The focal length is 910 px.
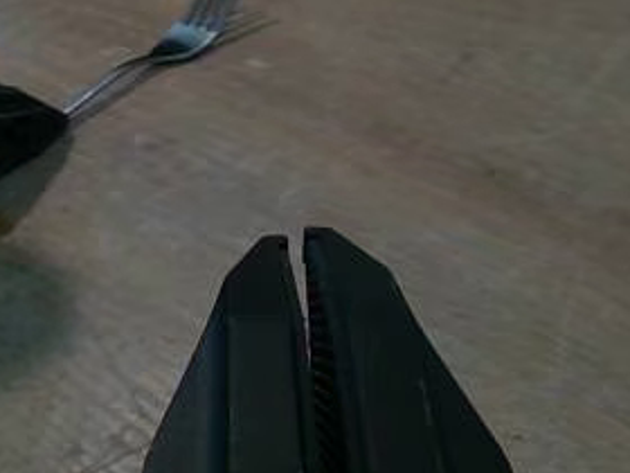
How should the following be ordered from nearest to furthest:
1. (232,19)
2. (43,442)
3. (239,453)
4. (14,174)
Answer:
(239,453) → (43,442) → (14,174) → (232,19)

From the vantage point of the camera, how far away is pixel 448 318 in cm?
25.6

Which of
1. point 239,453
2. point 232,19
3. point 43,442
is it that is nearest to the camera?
point 239,453

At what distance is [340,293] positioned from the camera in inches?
3.60

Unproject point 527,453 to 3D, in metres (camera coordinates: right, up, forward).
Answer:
(0.049, -0.050, 0.225)

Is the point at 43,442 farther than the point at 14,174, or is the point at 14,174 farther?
the point at 14,174

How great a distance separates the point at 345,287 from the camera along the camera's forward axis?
9.2 centimetres

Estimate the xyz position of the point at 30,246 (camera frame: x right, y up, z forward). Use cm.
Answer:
(-9.0, -0.3, 28.4)

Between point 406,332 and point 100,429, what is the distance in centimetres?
16.5

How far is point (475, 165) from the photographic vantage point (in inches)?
11.89

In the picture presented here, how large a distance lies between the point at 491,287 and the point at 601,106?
96 mm

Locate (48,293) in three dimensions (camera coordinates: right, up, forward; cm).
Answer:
(-8.0, -1.7, 26.9)

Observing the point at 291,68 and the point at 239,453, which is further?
the point at 291,68

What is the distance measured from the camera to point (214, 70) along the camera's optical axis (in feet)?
1.15

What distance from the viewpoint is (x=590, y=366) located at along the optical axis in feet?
0.80

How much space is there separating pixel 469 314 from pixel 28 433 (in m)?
0.12

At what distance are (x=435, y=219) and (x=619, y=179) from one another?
60mm

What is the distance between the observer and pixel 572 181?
0.29 meters

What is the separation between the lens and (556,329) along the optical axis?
25.2 cm

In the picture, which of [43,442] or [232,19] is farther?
[232,19]

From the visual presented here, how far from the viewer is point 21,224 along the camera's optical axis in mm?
292

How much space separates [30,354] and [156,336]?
0.117 feet

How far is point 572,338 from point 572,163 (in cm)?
7.3
